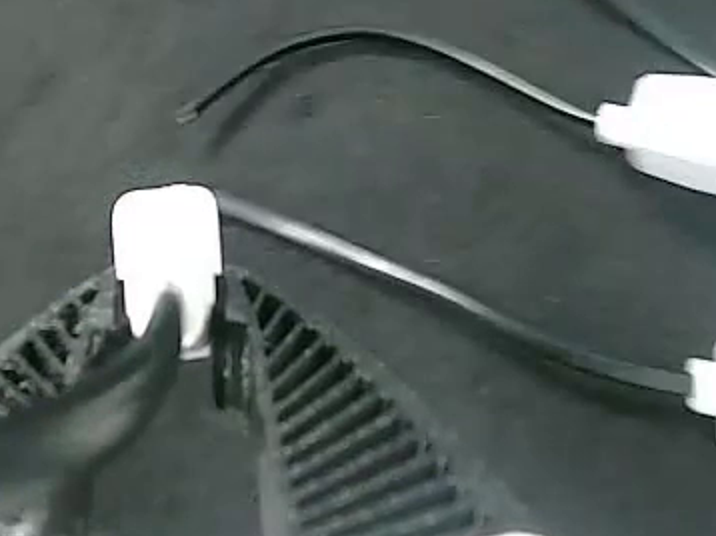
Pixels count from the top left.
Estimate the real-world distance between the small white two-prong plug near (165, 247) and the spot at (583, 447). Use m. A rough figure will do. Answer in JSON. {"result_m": 0.13}
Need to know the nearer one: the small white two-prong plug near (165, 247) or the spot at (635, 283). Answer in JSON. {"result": "small white two-prong plug near (165, 247)"}
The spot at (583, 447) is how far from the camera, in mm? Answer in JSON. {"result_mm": 225}
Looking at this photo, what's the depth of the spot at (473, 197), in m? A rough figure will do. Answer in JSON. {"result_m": 0.25}
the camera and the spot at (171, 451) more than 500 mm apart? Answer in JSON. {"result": false}
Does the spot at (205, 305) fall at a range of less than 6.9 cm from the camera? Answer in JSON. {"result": false}
